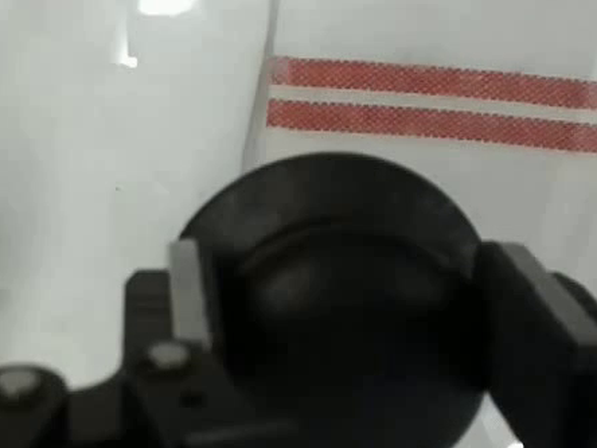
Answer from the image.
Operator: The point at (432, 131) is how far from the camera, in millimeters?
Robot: 345 mm.
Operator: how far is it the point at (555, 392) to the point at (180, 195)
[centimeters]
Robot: 20.9 cm.
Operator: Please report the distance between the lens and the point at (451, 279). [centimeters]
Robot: 16.6 cm.
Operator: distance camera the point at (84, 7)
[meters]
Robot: 0.320 m.
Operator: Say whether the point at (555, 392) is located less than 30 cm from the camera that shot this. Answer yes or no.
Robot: Yes.
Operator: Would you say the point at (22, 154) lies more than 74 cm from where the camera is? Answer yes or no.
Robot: No.
